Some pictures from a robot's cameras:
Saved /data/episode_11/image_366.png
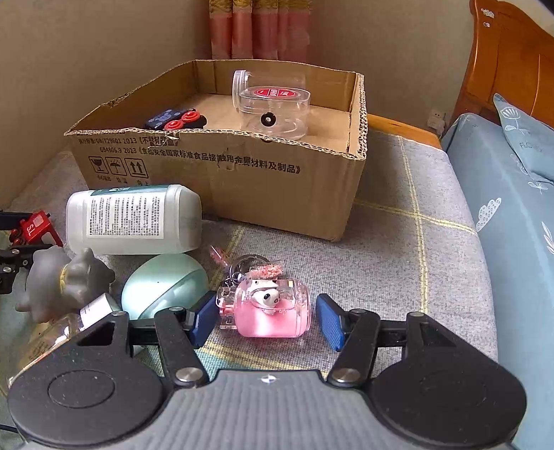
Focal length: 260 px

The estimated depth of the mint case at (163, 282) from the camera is 14.5 centimeters.
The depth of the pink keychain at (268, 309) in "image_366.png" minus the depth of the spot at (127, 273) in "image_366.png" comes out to -5.5 centimeters.
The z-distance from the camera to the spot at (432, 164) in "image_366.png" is 29.0 centimeters.
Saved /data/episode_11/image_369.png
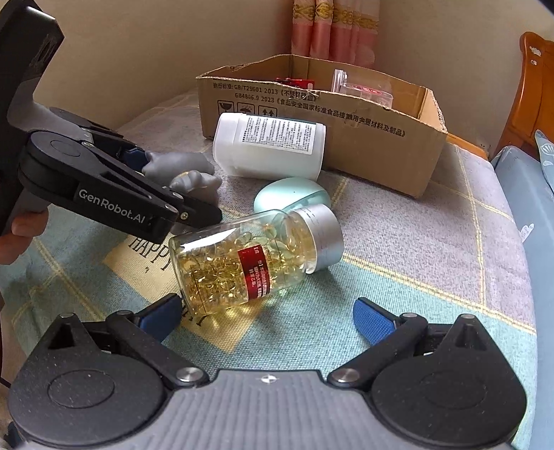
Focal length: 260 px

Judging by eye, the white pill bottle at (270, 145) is 18.6 centimeters from the camera.
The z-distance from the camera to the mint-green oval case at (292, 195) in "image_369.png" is 19.0 centimeters.
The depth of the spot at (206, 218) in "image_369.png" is 16.6 centimeters.
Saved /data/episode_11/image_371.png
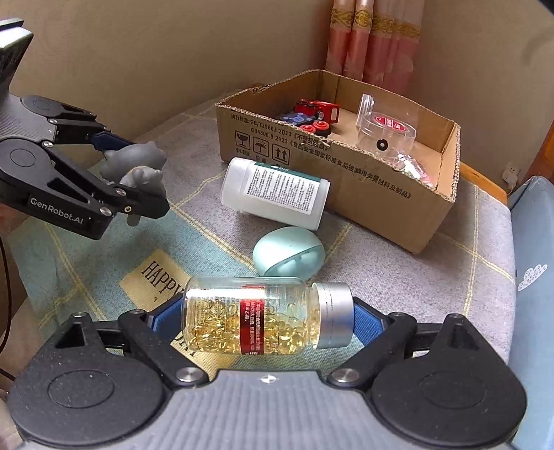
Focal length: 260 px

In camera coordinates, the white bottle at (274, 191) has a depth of 20.2 centimeters.
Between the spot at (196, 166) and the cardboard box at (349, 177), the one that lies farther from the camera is the spot at (196, 166).
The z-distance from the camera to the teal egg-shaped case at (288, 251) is 20.6 centimeters.
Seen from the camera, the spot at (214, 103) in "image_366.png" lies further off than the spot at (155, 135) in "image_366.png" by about 18.3 centimeters.
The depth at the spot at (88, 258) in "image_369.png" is 16.5 centimeters.
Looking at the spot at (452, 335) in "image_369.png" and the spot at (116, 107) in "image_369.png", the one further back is the spot at (116, 107) in "image_369.png".
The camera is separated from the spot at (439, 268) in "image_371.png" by 22.8 centimeters.
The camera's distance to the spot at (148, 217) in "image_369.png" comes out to 11.0 centimeters.
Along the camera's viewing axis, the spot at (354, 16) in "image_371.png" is 51.7 centimeters out.
